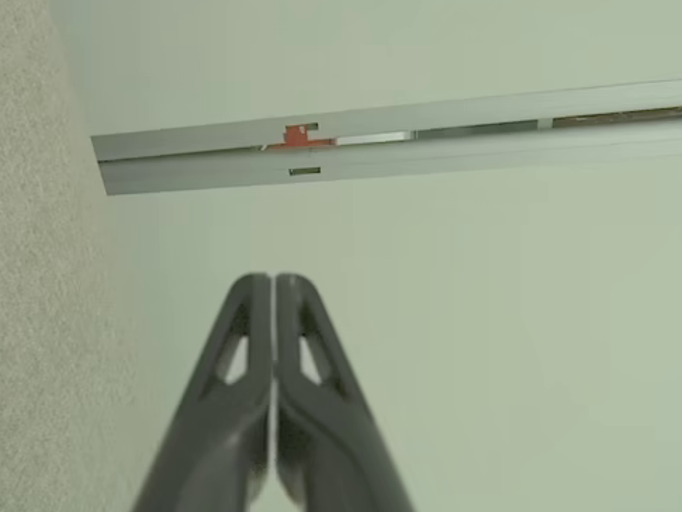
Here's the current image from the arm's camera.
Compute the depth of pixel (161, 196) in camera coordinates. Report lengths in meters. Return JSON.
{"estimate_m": 0.773}

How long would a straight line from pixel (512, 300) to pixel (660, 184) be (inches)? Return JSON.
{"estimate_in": 8.0}

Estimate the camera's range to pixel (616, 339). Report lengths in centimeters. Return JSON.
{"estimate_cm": 89.4}

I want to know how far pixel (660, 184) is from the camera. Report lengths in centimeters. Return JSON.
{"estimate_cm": 78.3}

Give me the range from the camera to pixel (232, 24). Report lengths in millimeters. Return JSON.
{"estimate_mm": 670}

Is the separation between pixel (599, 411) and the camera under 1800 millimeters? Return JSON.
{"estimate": true}

